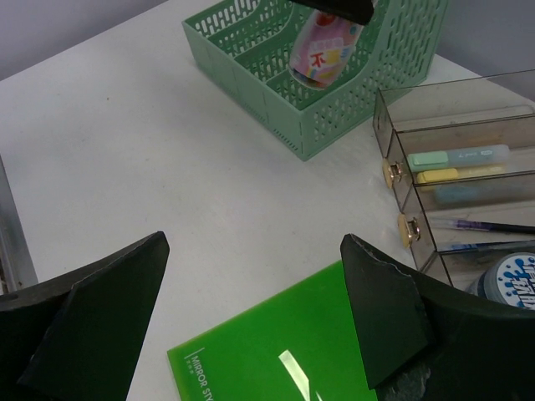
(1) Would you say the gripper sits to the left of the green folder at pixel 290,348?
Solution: Yes
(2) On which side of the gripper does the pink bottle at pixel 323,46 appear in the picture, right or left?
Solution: Right
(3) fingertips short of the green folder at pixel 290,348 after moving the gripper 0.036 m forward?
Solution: No
